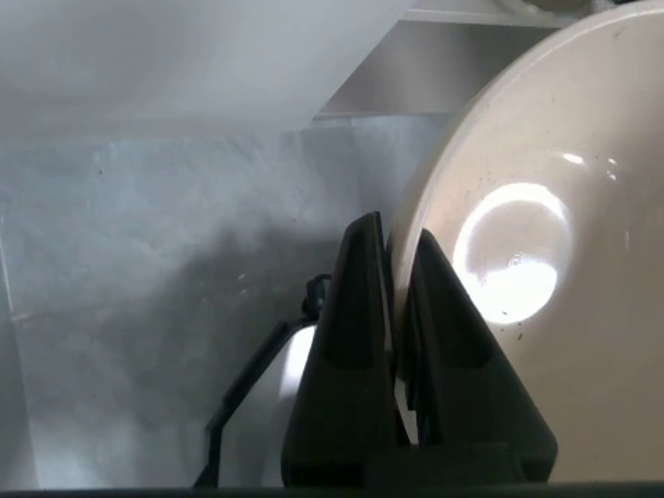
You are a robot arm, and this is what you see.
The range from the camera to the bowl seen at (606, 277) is 17 cm.
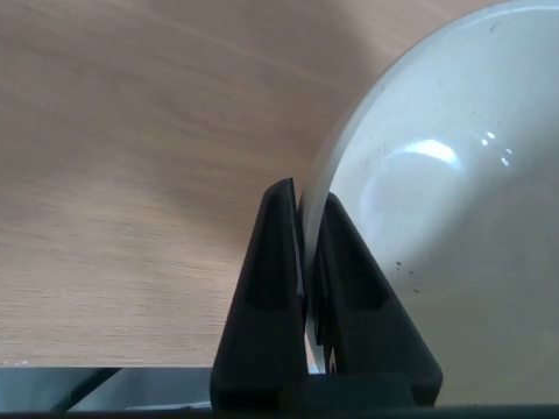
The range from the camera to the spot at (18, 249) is 12 cm.
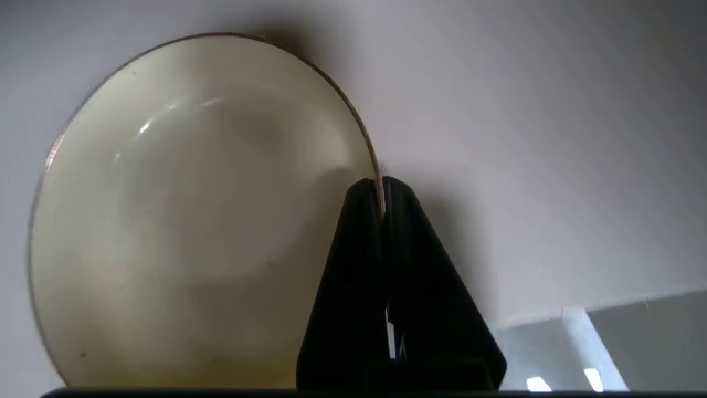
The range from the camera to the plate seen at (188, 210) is 16 cm.
